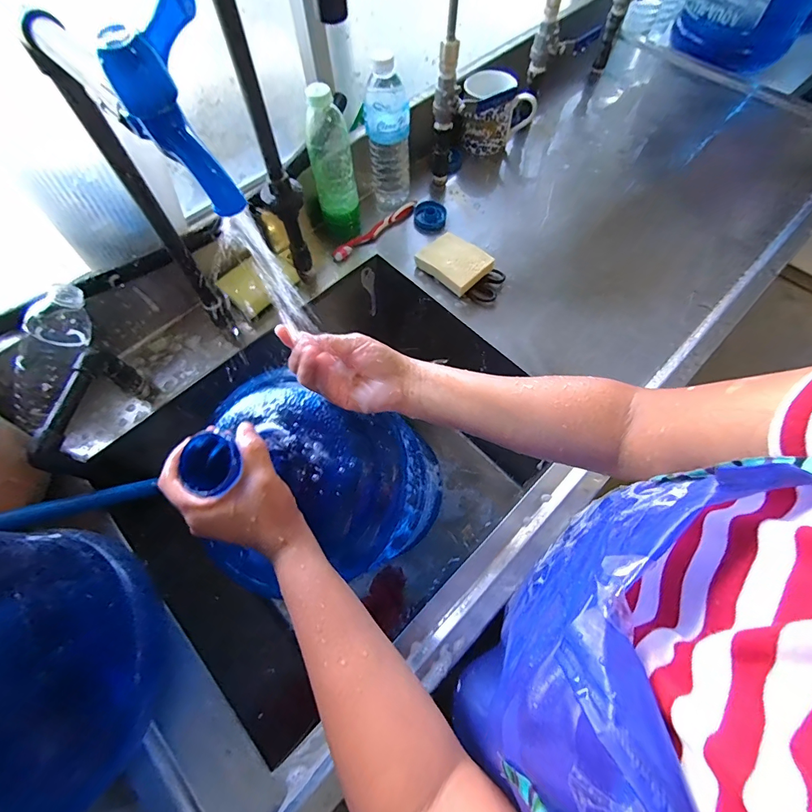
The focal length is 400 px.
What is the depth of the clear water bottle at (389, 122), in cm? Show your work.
Opposite edges: (386, 50), (386, 211)
Physical size ≈ 25.3 cm
Apparent size = 211 − 50 = 161 px
Distance from the camera = focal length × physical size ÷ apparent size = 400 × 25.3 ÷ 161 = 62.9 cm
